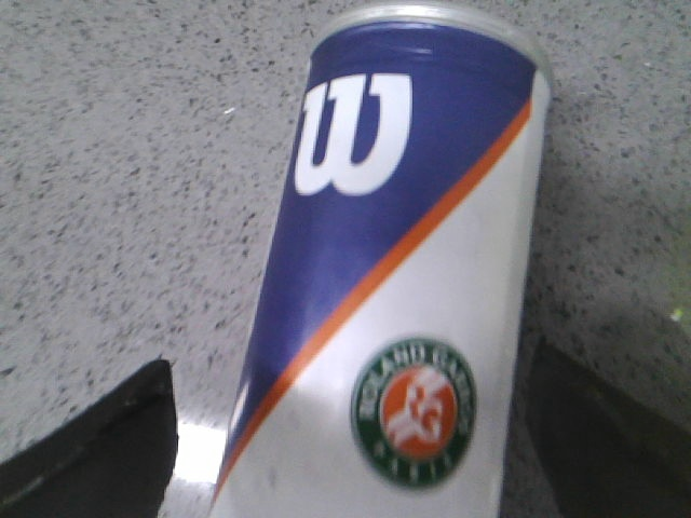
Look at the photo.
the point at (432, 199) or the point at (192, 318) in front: the point at (432, 199)
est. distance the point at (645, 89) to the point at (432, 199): 0.13 m
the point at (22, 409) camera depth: 0.20 m
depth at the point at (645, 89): 0.20 m
